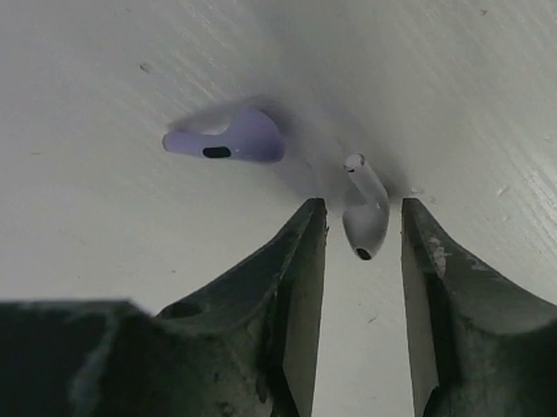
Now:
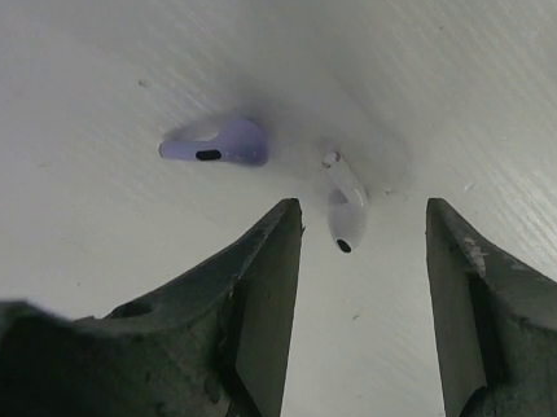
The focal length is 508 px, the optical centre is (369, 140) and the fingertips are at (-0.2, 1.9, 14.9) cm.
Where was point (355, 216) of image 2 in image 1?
[374, 218]
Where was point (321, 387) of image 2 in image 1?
[335, 388]
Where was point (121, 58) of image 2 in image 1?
[121, 40]
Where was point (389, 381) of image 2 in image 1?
[404, 384]
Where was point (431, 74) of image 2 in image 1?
[469, 65]
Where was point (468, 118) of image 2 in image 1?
[507, 115]
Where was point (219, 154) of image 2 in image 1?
[228, 152]
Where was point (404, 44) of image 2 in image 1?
[440, 31]
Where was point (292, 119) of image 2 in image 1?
[309, 112]
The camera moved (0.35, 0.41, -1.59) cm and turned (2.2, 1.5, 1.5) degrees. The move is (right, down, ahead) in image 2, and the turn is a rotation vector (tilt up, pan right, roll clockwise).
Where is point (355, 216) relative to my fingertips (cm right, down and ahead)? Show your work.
In image 1: (374, 218)
Lens distortion: small
Corrected for the turn = (374, 218) rotated by (-2.2, -1.5, -1.5) degrees = (363, 238)
Disparity in y = 238 - 216 = 22 px
Pixels from centre = 238 - 140 = 98 px
Depth = (focal length × move down - pixels from centre × move ahead) / disparity = (508 × 0.41 - 98 × (-1.59)) / 22 = (208.28 - (-155.82)) / 22 = 364.1 / 22 = 16.6 cm
Right of the camera = (x - centre x) × depth / focal length = (355 - 369) × 16.6 / 508 = -0.5 cm
Down from the camera = (y - centre y) × depth / focal length = (216 - 140) × 16.6 / 508 = 2.5 cm
From the fingertips = (right, down, depth) - fingertips = (-0.5, 2.5, 16.6) - (-0.2, 1.9, 14.9) = (-0.3, 0.6, 1.7) cm
Between the fingers? maybe
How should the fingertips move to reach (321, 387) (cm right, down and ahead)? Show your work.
In image 1: (335, 388)
Lens distortion: small
Corrected for the turn = (335, 388) rotated by (-2.2, -1.5, -1.5) degrees = (328, 414)
Disparity in y = 414 - 387 = 27 px
Pixels from centre = 414 - 140 = 274 px
Depth = (focal length × move down - pixels from centre × move ahead) / disparity = (508 × 0.41 - 274 × (-1.59)) / 27 = (208.28 - (-435.66)) / 27 = 643.94 / 27 = 23.8 cm
Right of the camera ≈ -2.3 cm
Down from the camera ≈ 11.8 cm
From the fingertips = (right, down, depth) - fingertips = (-2.3, 11.8, 23.8) - (-0.2, 1.9, 14.9) = (-2.1, 9.9, 8.9) cm
Between the fingers? no
